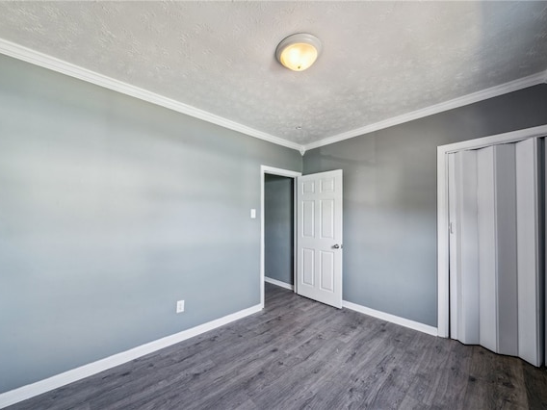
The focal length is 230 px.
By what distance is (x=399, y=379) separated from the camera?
191 cm

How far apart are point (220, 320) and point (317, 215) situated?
6.50 feet

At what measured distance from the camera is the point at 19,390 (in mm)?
1531

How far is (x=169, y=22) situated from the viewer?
1384 mm

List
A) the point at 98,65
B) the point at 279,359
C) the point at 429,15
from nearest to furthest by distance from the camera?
the point at 429,15 → the point at 98,65 → the point at 279,359

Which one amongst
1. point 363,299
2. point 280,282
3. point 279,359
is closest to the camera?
point 279,359

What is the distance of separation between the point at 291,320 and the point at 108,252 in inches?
86.7

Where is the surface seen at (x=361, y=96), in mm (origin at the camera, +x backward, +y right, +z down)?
(-2314, 876, -1089)

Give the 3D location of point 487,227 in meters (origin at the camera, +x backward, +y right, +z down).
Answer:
(-2.31, 2.09, 0.22)

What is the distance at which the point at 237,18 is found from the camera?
1.37 metres

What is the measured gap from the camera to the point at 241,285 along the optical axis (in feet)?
9.66

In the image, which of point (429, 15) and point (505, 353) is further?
point (505, 353)

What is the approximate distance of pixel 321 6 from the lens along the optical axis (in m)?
1.30

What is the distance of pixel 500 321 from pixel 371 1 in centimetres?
291

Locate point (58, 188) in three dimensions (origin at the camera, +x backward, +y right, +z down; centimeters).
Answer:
(-170, -170, -13)

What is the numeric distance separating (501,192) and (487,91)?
3.20 feet

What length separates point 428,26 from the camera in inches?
57.7

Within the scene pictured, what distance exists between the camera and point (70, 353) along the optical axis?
1.73 metres

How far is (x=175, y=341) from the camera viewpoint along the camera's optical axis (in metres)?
2.31

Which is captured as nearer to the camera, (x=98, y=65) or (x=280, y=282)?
(x=98, y=65)

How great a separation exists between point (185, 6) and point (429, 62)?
1.79 metres

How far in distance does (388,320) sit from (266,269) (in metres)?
2.33

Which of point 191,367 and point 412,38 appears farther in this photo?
point 191,367
